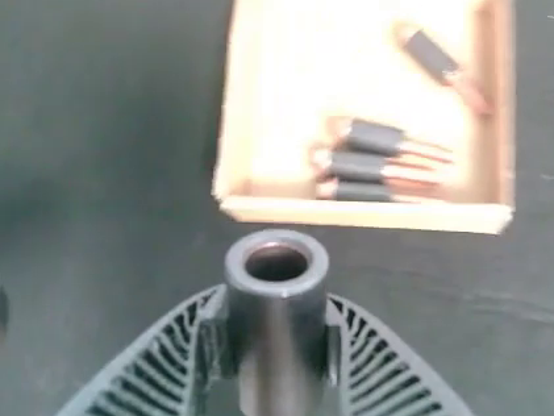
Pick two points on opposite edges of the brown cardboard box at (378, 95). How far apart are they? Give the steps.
True span ≈ 16.1 cm
Endpoints: (224, 95), (513, 95)
Span in the image = 513 − 224 = 289 px
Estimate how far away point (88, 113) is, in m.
0.416
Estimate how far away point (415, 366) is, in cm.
10.6
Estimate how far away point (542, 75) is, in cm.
36.1
